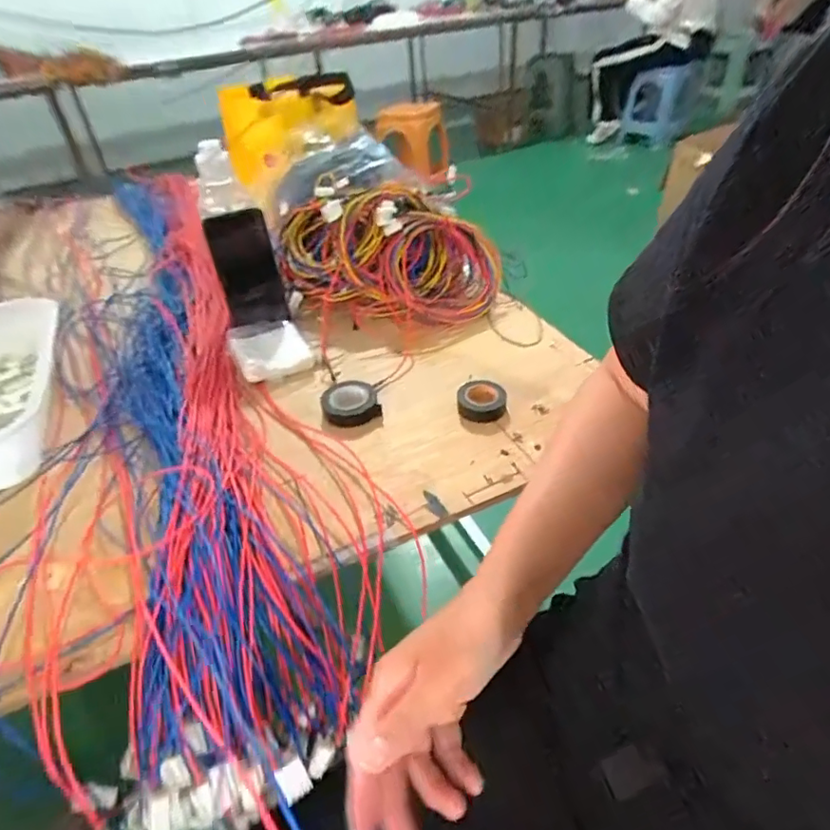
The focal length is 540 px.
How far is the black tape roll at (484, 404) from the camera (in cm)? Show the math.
Edge pixels: (456, 401), (507, 401)
True size ≈ 5.6 cm
Size in the image = 507 − 456 = 51 px
Depth = focal length × true size / size in the image = 540 × 5.6 / 51 = 59.3 cm
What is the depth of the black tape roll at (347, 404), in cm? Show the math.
Edge pixels: (320, 404), (381, 404)
True size ≈ 6.8 cm
Size in the image = 381 − 320 = 61 px
Depth = focal length × true size / size in the image = 540 × 6.8 / 61 = 60.2 cm
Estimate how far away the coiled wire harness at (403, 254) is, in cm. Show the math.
Edge pixels: (277, 234), (501, 276)
True size ≈ 32.7 cm
Size in the image = √((501 − 277)² + (276 − 234)²) = 228 px
Depth = focal length × true size / size in the image = 540 × 32.7 / 228 = 77.4 cm
